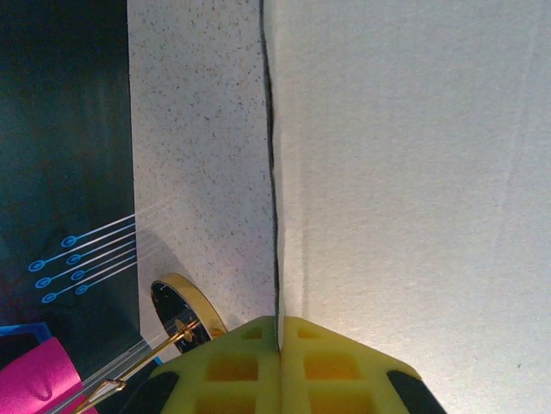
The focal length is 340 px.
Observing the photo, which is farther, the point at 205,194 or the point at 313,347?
the point at 205,194

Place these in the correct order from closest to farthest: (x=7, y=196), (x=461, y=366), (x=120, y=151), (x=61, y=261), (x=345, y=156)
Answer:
1. (x=345, y=156)
2. (x=461, y=366)
3. (x=7, y=196)
4. (x=120, y=151)
5. (x=61, y=261)

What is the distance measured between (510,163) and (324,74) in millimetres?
94

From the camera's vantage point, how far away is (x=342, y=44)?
157 millimetres

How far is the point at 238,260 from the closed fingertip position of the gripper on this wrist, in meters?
0.24

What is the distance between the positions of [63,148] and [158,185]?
3.82 inches

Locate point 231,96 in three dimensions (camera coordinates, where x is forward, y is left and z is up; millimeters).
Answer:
(244, 33, 83)

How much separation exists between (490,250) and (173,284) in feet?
1.17

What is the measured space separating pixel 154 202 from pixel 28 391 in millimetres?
278

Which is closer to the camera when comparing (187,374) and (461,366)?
(187,374)

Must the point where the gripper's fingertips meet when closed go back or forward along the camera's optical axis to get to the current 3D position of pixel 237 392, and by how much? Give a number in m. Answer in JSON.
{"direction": "back", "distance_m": 0.033}

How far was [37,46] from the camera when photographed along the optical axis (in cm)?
25.4

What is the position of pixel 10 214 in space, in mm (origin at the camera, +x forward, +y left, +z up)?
(326, 260, -4)

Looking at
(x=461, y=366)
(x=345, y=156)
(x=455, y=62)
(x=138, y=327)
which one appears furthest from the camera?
(x=138, y=327)

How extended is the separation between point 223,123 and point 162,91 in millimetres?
80

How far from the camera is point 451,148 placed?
5.98 inches

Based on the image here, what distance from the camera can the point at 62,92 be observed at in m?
0.29

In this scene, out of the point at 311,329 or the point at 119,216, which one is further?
the point at 119,216

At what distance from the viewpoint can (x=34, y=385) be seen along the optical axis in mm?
411

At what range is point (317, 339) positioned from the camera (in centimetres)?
7.7

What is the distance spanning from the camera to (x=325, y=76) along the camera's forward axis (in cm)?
16.7

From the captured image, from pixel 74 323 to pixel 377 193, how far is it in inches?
21.00

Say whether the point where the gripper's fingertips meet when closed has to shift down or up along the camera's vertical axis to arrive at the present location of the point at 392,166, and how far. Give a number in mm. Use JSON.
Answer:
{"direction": "up", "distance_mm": 57}

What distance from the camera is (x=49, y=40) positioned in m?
0.26

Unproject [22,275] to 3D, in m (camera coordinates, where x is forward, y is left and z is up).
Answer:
(0.384, 0.293, -0.075)

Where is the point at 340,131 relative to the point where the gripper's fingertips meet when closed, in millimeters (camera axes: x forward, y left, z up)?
(79, -31, 75)

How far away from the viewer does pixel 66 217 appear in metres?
0.38
